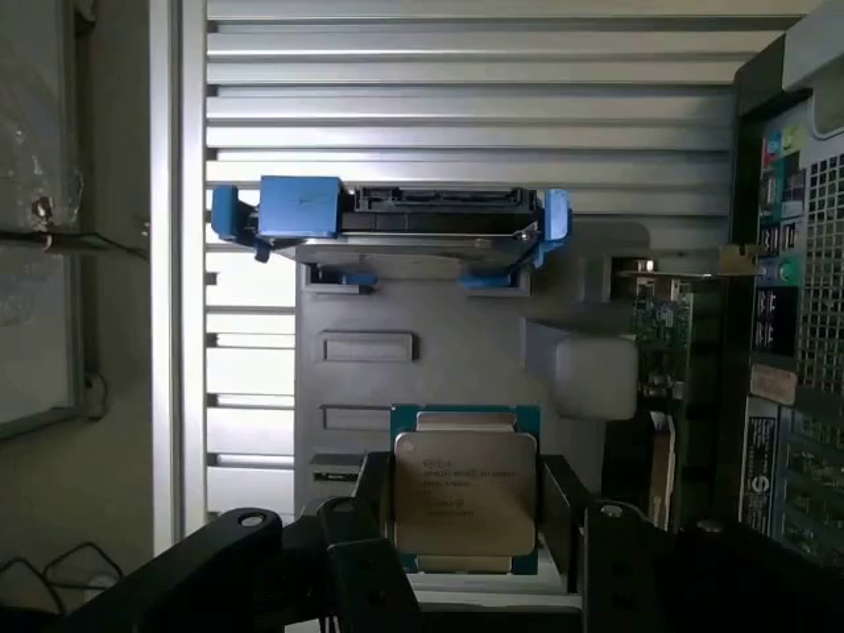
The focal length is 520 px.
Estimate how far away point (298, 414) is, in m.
0.330
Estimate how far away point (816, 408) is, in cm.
24.7
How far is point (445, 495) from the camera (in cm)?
13.6
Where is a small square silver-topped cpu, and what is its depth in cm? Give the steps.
Position in the image: (464, 484)
Edges: (464, 431), (464, 555)
Size in the image = 555 − 431 = 124 px
Actual size ≈ 3.2 cm
Distance = focal length × actual size ÷ size in the image = 520 × 3.2 ÷ 124 = 13.4 cm
